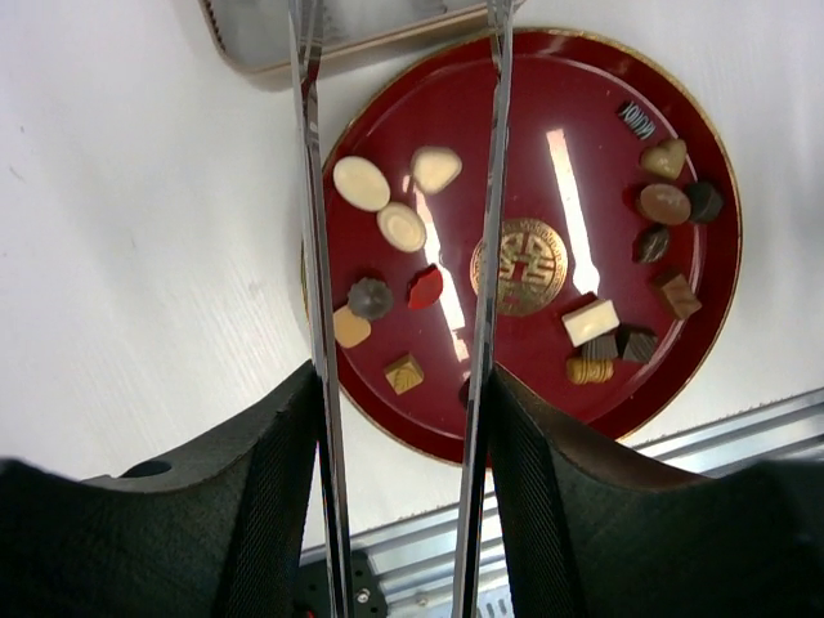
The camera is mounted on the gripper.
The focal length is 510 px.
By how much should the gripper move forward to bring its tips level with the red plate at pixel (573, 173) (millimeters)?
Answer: 213 millimeters.
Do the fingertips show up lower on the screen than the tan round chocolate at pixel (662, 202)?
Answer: Yes.
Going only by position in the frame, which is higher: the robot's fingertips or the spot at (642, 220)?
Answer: The spot at (642, 220).
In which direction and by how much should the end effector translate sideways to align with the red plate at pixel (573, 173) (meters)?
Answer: 0.115 meters right.
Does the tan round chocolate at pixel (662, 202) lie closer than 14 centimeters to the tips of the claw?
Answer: No.
